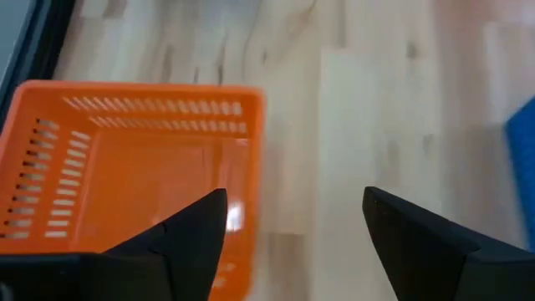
(1) Which way should the camera pan to bring the orange basket at column 119, row 150 to the middle of the frame: right or left?
Solution: Left.
(2) If the blue basket at column 521, row 124 were knocked straight sideways toward the closer of the photo's left and right edges, which edge would it head for, left or right?
Solution: Right.
